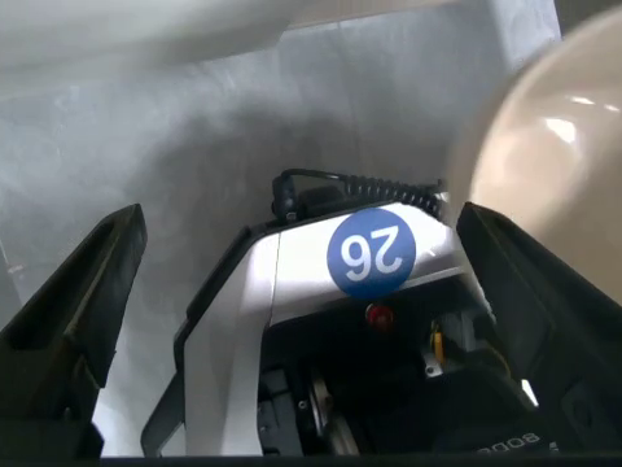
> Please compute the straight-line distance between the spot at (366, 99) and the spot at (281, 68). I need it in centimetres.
13.9 cm
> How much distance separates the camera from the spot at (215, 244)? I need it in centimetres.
64.7 cm
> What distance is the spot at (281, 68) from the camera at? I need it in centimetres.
62.3 cm
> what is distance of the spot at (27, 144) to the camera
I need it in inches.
21.8 in
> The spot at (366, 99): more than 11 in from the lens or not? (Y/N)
Y
